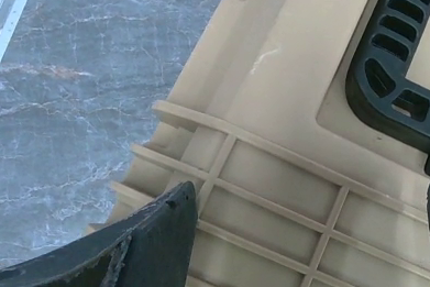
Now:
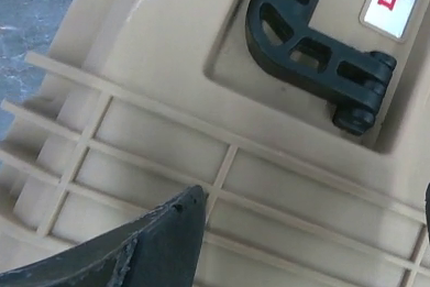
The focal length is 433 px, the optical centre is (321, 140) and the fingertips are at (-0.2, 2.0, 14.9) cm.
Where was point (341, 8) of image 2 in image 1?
[429, 65]
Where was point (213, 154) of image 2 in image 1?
[326, 195]
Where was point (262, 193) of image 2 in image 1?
[369, 234]
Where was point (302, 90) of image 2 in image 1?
[396, 140]
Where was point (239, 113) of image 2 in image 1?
[348, 158]
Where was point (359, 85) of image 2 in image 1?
out of view
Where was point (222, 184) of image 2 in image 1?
[334, 224]
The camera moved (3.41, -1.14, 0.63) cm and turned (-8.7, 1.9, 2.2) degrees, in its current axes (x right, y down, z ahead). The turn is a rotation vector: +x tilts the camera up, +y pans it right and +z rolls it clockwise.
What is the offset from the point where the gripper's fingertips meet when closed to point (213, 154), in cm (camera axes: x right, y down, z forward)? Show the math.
Match in image 1: (326, 195)
Lens distortion: small
Without the rotation = (326, 195) rotated by (8.7, -1.9, -2.2) degrees = (312, 129)
Disparity in x = 312 - 213 = 99 px
Pixels from centre = 312 - 321 = -9 px
Depth = (focal length · move right - pixels from centre · move ahead) / disparity = (433 · 3.41 - (-9) · 0.63) / 99 = (1476.53 - (-5.67)) / 99 = 1482.2 / 99 = 15.0 cm
Right of the camera = (x - centre x) · depth / focal length = (213 - 321) · 15.0 / 433 = -3.7 cm
Down from the camera = (y - centre y) · depth / focal length = (154 - 140) · 15.0 / 433 = 0.5 cm
From the fingertips = (right, down, depth) - fingertips = (-3.7, 0.5, 15.0) - (-0.2, 2.0, 14.9) = (-3.5, -1.5, 0.1) cm
Would closing now pinch that exact spot? maybe
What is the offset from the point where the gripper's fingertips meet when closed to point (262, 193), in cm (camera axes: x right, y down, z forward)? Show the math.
Match in image 1: (369, 234)
Lens distortion: small
Without the rotation = (369, 234) rotated by (8.7, -1.9, -2.2) degrees = (356, 165)
Disparity in x = 356 - 262 = 94 px
Pixels from centre = 356 - 321 = 35 px
Depth = (focal length · move right - pixels from centre · move ahead) / disparity = (433 · 3.41 - 35 · 0.63) / 94 = (1476.53 - 22.05) / 94 = 1454.48 / 94 = 15.5 cm
Right of the camera = (x - centre x) · depth / focal length = (262 - 321) · 15.5 / 433 = -2.1 cm
Down from the camera = (y - centre y) · depth / focal length = (193 - 140) · 15.5 / 433 = 1.9 cm
From the fingertips = (right, down, depth) - fingertips = (-2.1, 1.9, 15.5) - (-0.2, 2.0, 14.9) = (-1.9, -0.1, 0.6) cm
Would closing now pinch that exact spot? yes
